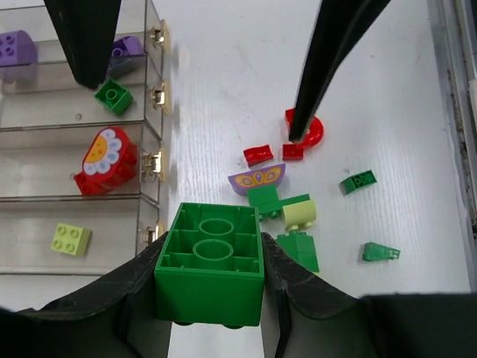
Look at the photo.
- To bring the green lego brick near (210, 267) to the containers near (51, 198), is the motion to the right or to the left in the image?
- left
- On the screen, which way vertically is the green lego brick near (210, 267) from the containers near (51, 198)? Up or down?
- down
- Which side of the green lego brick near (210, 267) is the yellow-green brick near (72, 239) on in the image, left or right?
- left
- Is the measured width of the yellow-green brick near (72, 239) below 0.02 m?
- no
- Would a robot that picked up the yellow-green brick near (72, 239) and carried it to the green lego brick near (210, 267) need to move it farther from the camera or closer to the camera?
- closer
